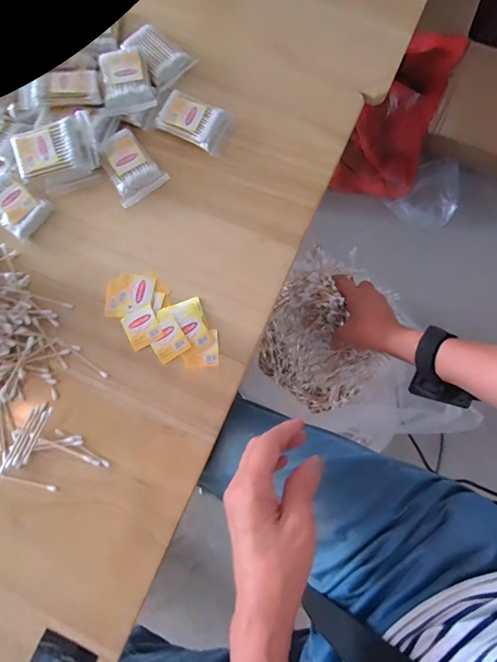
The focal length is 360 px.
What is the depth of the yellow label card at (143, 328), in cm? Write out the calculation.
Edges: (134, 310), (149, 345)
Real size ≈ 4.4 cm
Size in pixels = √((149 - 134)² + (345 - 310)²) = 38 px
Depth = focal length · real size / size in pixels = 360 · 4.4 / 38 = 41.7 cm
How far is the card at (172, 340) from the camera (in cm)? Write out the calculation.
Edges: (158, 320), (181, 354)
Real size ≈ 4.7 cm
Size in pixels = √((181 - 158)² + (354 - 320)²) = 41 px
Depth = focal length · real size / size in pixels = 360 · 4.7 / 41 = 41.3 cm
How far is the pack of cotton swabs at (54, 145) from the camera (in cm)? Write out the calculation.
Edges: (15, 160), (95, 139)
Real size ≈ 9.8 cm
Size in pixels = √((95 - 15)² + (160 - 139)²) = 83 px
Depth = focal length · real size / size in pixels = 360 · 9.8 / 83 = 42.5 cm
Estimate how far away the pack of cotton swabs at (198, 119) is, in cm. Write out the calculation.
Edges: (162, 105), (226, 137)
Real size ≈ 8.9 cm
Size in pixels = √((226 - 162)² + (137 - 105)²) = 72 px
Depth = focal length · real size / size in pixels = 360 · 8.9 / 72 = 44.5 cm
